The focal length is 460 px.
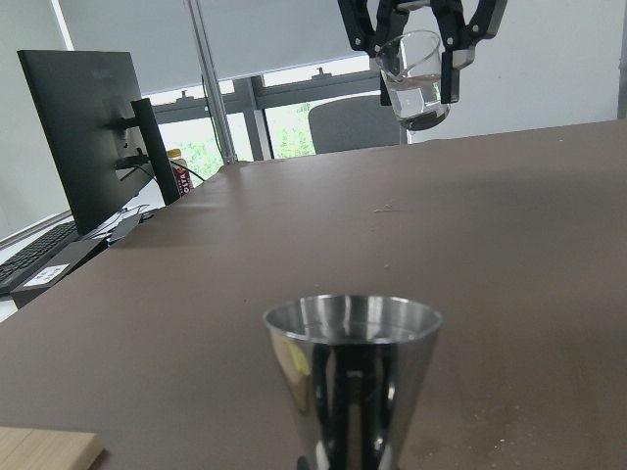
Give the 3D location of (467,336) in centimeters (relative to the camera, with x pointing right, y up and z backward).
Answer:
(14.3, -9.2, -42.4)

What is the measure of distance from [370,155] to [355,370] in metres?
1.074

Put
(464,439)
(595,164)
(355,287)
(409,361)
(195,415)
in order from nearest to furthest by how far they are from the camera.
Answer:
1. (409,361)
2. (464,439)
3. (195,415)
4. (355,287)
5. (595,164)

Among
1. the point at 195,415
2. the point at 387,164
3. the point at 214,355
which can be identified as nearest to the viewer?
the point at 195,415

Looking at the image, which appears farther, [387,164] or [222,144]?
[222,144]

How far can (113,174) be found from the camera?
0.954 m

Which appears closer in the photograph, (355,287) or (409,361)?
(409,361)

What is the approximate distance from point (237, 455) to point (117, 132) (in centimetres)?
86.0

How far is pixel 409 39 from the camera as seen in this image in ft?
1.231

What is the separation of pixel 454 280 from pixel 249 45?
2.137 m

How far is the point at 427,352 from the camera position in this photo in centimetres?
13.0

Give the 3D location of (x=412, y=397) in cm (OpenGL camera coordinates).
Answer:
(2.9, -4.7, -13.3)

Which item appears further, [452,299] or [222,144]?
[222,144]

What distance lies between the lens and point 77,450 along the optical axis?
13.72 inches

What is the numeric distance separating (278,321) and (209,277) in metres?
0.512

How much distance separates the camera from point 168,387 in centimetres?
42.8

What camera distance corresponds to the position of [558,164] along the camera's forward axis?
844mm

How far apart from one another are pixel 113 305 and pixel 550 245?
0.567 m

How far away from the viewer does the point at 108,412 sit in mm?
408

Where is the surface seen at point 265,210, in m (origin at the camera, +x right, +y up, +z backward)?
(-0.093, 0.053, -0.880)

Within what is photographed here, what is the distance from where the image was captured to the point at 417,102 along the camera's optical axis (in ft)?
1.259

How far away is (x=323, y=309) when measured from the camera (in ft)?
0.508
